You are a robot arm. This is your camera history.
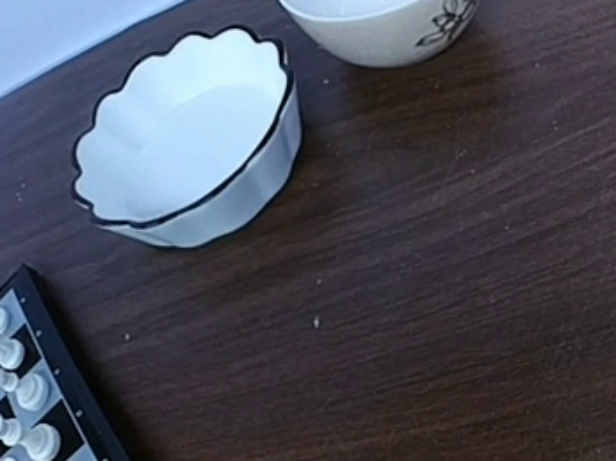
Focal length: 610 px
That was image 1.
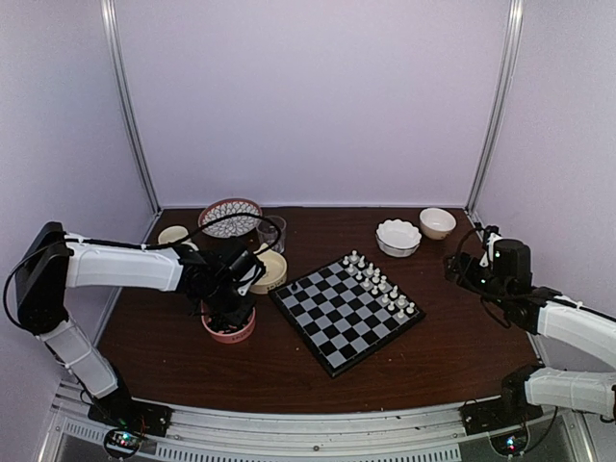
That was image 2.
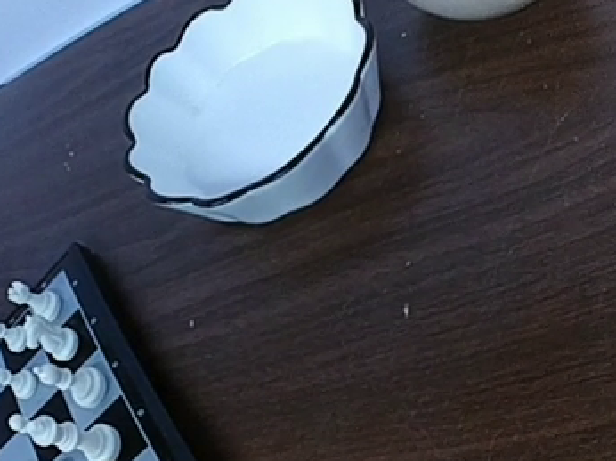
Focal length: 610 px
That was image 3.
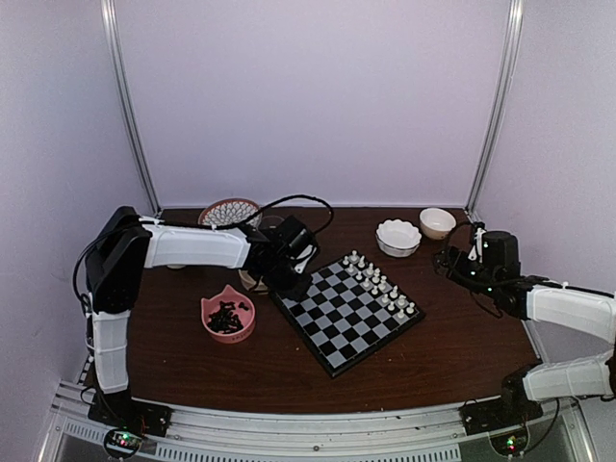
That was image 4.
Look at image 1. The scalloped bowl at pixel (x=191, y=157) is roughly 131 mm across.
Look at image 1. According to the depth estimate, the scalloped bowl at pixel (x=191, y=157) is 357 mm from the camera.
